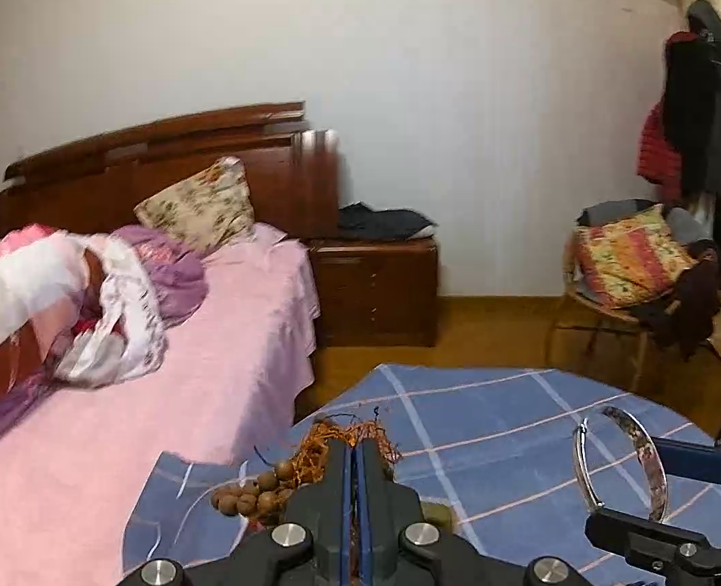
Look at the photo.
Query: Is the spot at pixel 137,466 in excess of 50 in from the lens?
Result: No
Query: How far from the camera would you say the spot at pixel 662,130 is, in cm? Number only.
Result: 147.9
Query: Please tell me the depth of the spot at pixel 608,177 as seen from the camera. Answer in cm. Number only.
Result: 196.2
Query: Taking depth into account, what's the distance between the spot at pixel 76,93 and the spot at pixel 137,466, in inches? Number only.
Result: 84.5
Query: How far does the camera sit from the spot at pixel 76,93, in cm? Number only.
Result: 169.1
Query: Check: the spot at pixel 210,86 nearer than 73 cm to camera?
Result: No
